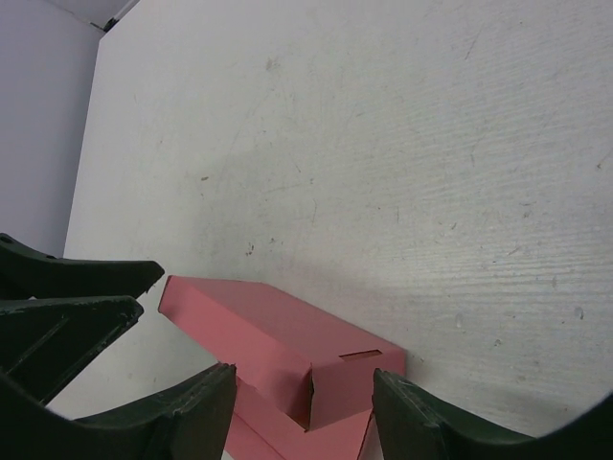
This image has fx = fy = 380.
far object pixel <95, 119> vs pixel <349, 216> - Pixel <95, 119>.
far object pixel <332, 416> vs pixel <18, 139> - Pixel <18, 139>.
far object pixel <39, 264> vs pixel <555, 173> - Pixel <39, 264>.
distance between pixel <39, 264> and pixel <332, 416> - 22.3 cm.
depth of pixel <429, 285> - 20.9 cm.
